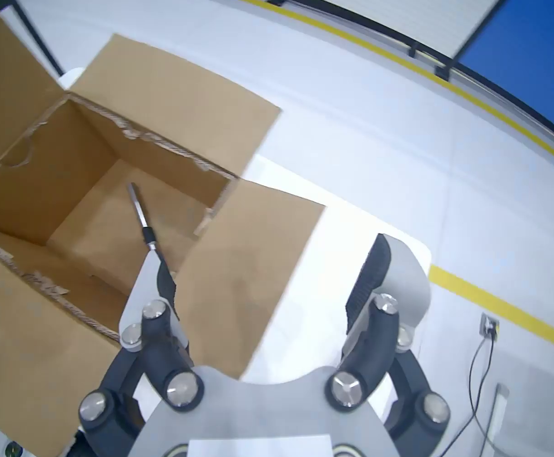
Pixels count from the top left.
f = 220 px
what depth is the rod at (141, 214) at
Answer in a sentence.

From where the picture was taken, the rod at (141, 214) is about 0.410 m away.

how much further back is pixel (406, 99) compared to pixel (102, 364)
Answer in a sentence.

Pixel (406, 99) is more remote from the camera than pixel (102, 364) by 1.375 m.

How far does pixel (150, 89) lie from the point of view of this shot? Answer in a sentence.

The range from the camera to pixel (150, 89) is 0.313 m.

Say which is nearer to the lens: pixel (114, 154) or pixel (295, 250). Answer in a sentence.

Between pixel (114, 154) and pixel (295, 250), the one more in the foreground is pixel (295, 250).

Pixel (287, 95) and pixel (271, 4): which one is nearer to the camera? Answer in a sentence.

Of pixel (287, 95) and pixel (271, 4), nearest the camera position is pixel (287, 95).

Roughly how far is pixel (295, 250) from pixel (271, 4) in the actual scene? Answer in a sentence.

Between pixel (295, 250) and pixel (271, 4), the distance is 2.410 m.

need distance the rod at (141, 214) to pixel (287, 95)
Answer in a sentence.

The 3D distance between the rod at (141, 214) and pixel (287, 95) comes to 1.339 m.

